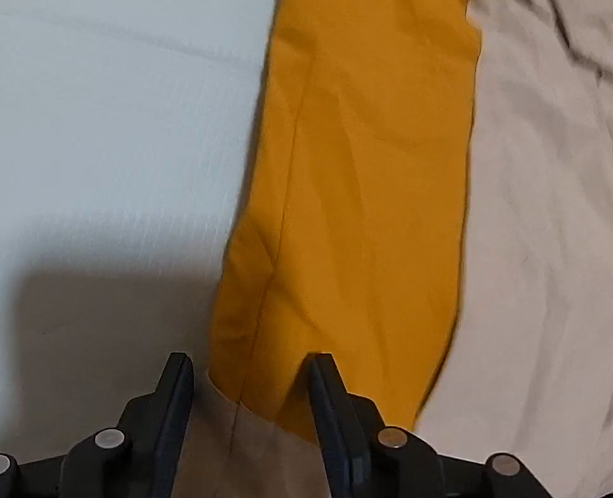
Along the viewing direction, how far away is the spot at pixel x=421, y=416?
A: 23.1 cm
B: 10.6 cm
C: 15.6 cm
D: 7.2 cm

C

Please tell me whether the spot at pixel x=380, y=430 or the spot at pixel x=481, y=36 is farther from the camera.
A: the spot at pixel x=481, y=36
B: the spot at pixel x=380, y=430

A

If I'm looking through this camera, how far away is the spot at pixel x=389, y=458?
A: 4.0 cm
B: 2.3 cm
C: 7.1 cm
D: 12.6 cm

C

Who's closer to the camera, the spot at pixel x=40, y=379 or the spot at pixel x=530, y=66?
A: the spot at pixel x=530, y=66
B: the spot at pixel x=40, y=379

B

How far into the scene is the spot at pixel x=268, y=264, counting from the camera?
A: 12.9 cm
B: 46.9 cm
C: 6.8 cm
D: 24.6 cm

A

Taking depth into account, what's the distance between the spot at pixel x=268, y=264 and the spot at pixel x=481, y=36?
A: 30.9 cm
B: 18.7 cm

B

